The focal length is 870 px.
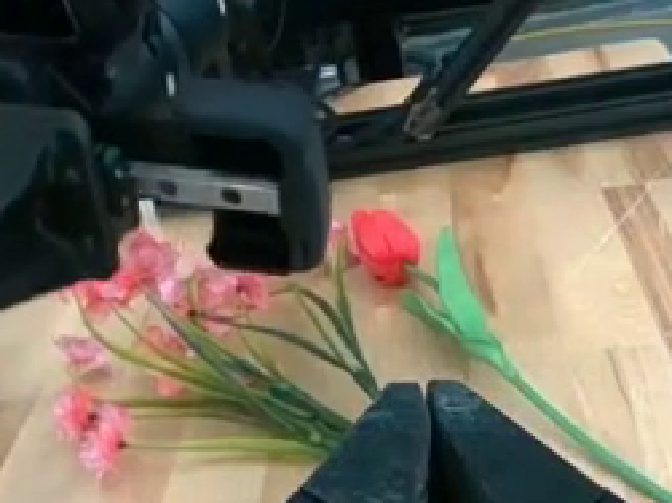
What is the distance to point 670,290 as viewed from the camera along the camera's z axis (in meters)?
0.450

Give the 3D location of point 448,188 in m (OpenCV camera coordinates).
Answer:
(0.075, -0.042, 0.586)

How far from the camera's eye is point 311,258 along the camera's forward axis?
0.262 metres

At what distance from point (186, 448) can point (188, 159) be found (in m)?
0.203

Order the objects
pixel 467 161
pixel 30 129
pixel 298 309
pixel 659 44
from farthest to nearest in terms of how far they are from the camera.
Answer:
pixel 659 44 > pixel 467 161 > pixel 298 309 > pixel 30 129

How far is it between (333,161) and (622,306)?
24.9 cm

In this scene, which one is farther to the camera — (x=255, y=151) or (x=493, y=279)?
(x=493, y=279)

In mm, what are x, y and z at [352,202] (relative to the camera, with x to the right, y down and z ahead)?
(10, -33, 594)

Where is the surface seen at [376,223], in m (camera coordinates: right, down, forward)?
(0.023, -0.016, 0.500)

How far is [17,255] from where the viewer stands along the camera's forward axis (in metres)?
0.231

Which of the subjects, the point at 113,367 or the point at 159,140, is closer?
the point at 159,140

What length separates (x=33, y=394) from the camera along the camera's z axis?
47.9cm

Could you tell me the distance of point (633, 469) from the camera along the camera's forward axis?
351mm

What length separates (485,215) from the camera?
21.53 inches

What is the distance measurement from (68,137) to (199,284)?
0.229m

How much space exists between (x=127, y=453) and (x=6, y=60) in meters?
0.227

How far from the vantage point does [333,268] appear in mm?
521

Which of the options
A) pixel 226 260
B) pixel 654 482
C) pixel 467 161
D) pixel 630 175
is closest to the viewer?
pixel 226 260

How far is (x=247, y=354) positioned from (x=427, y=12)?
52.6 cm

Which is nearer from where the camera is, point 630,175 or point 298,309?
point 298,309

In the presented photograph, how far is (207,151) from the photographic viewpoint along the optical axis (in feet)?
0.822

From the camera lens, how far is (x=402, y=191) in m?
0.594

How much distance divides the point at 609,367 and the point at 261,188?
9.05 inches
